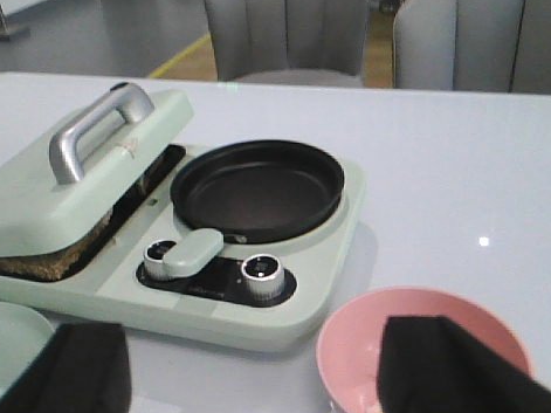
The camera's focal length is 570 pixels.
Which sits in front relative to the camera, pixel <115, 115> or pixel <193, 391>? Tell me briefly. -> Pixel <193, 391>, I think.
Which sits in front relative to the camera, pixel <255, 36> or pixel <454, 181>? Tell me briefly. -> Pixel <454, 181>, I think.
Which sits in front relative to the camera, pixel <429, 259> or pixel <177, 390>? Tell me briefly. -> Pixel <177, 390>, I think.
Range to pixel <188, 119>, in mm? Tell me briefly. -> 590mm.
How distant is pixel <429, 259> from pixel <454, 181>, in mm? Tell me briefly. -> About 144mm apart.
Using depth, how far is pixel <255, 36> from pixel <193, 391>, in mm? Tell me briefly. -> About 1485mm.
